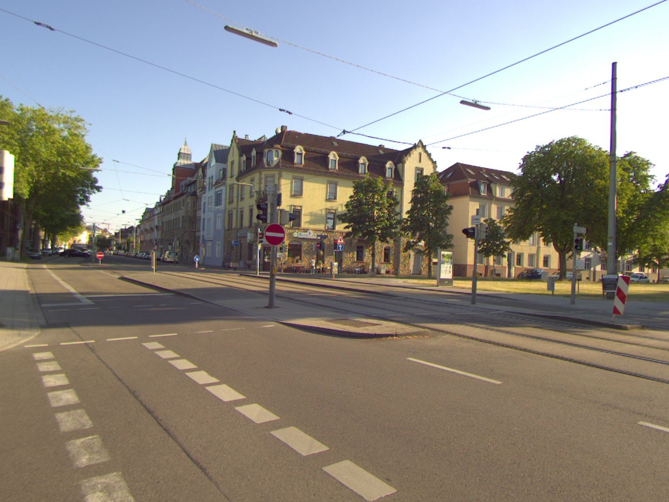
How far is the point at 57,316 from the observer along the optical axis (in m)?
8.85

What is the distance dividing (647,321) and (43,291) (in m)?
18.1

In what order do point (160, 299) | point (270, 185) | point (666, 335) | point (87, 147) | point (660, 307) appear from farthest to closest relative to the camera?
point (270, 185)
point (87, 147)
point (660, 307)
point (160, 299)
point (666, 335)

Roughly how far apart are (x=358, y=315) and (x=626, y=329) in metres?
6.43

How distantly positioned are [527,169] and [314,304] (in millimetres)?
46816

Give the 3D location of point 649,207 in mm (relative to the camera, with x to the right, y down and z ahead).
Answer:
(35469, -4727, 51455)

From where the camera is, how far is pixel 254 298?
12812 mm

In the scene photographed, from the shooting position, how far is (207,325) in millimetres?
8215

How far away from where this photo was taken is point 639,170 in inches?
2150

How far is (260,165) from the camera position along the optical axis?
4916cm

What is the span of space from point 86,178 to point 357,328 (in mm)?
54959

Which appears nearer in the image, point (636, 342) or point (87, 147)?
point (636, 342)

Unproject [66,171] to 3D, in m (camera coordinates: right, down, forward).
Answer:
(-30.17, -8.60, 46.66)

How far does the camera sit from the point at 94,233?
4394 centimetres

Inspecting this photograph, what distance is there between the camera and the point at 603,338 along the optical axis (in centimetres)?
897

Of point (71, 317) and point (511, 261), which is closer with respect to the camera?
point (71, 317)

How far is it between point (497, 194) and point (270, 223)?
200ft

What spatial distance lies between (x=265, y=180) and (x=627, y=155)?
44.5 meters

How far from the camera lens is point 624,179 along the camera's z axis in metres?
54.1

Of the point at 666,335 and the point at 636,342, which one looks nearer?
the point at 636,342

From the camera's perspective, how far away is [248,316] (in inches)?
370

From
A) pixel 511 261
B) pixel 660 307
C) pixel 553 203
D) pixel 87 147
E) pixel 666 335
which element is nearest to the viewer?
pixel 666 335

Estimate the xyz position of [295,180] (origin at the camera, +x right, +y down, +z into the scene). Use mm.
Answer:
(-4689, -7939, 50328)
